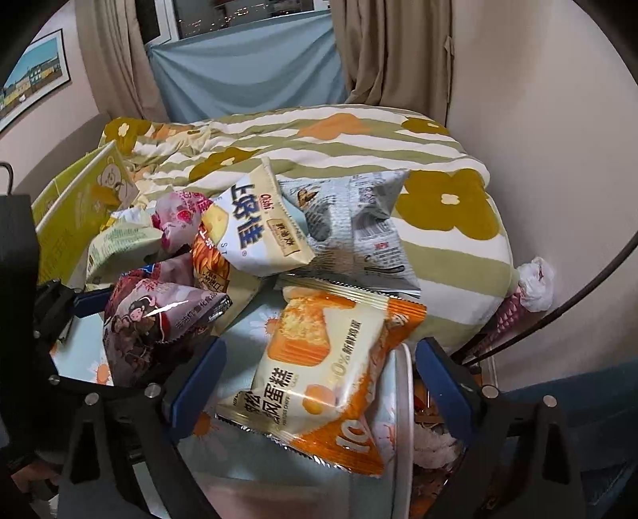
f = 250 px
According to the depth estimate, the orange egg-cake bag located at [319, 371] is 11.4 cm from the camera.
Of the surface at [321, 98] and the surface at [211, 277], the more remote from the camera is the surface at [321, 98].
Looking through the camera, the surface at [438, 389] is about 8.3 cm away.
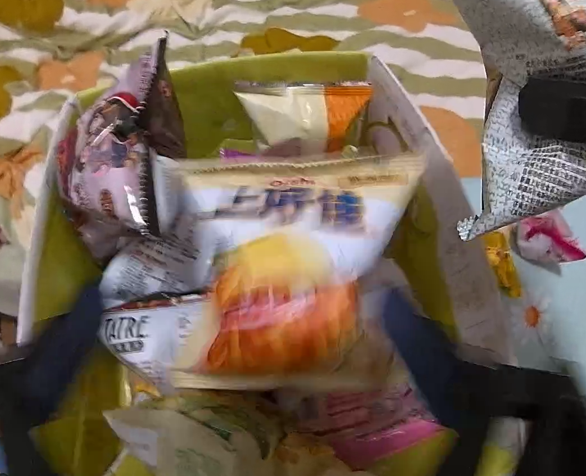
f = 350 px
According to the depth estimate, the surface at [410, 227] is 24.2 cm from the camera.
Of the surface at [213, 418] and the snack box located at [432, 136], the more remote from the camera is the snack box located at [432, 136].
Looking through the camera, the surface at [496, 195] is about 11.9 cm away.
